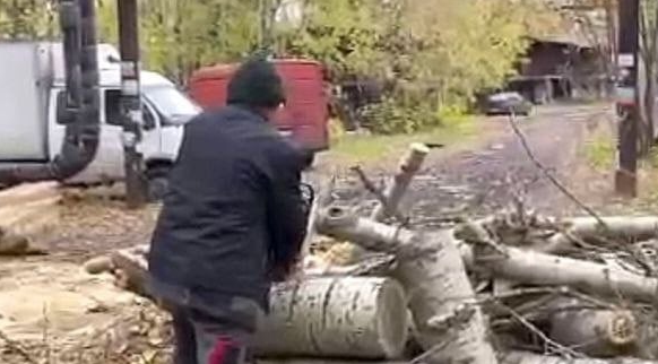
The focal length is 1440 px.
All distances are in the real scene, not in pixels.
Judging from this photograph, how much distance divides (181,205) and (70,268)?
718 centimetres

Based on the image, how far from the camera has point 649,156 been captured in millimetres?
22659

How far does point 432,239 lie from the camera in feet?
19.8

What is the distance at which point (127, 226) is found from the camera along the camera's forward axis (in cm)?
1817

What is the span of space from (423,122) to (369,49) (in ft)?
10.0

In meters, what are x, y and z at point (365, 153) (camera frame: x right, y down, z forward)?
(0.90, -0.71, 35.43)

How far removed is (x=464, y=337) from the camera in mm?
5909

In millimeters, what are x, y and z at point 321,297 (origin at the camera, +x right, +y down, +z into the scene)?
(-30, 483, 6014)

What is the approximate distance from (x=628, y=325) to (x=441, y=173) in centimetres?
1964

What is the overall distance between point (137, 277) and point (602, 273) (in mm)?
2236

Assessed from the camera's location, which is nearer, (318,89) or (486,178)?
(486,178)

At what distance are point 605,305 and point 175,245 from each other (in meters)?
1.86

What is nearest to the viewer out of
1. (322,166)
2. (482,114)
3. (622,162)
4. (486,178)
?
(622,162)

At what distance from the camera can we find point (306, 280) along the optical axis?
20.2 feet

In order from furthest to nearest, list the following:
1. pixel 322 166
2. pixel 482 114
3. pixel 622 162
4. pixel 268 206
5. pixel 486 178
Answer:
pixel 482 114 > pixel 322 166 > pixel 486 178 > pixel 622 162 > pixel 268 206

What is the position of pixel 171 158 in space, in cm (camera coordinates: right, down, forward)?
(-234, -34, 2162)

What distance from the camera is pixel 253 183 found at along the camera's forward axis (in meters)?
5.53

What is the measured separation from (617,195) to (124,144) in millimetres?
7059

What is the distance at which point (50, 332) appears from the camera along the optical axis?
902 cm

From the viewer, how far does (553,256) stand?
6519 millimetres

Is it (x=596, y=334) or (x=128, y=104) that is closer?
(x=596, y=334)

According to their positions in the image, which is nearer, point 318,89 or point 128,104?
point 128,104

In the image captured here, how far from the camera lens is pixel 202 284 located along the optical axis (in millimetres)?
5544
